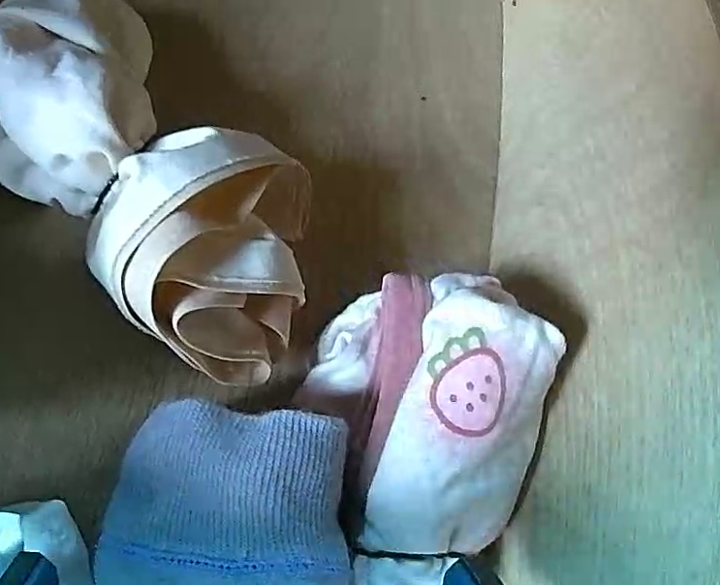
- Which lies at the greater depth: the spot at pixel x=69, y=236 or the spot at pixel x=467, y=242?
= spot at pixel x=467, y=242
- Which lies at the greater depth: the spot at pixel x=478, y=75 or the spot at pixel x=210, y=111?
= spot at pixel x=478, y=75
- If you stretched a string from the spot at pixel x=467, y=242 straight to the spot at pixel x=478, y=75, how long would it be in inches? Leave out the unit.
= 2.9
